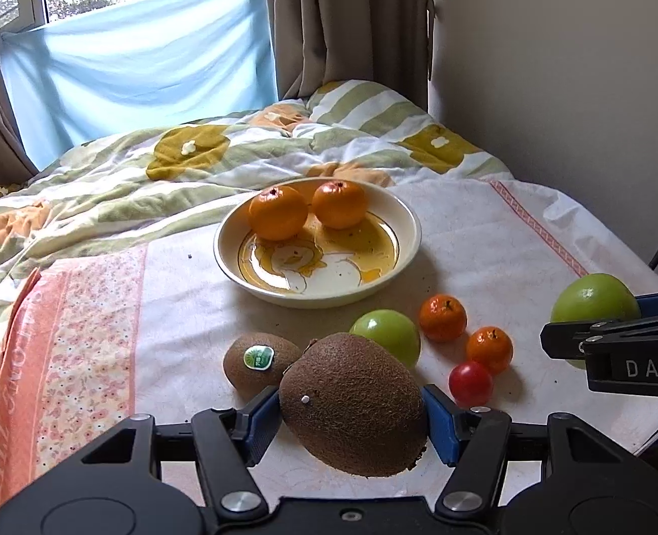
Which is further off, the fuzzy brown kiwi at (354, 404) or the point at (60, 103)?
The point at (60, 103) is more distant.
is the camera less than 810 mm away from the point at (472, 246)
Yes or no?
yes
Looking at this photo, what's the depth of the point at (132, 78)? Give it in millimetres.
Its depth is about 1254 mm.
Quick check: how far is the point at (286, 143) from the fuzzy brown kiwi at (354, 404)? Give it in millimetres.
Roughly 894 mm.
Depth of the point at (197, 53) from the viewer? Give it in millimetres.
The point at (197, 53) sits about 1292 mm away.
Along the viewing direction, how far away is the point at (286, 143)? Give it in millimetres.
Maybe 926 mm.
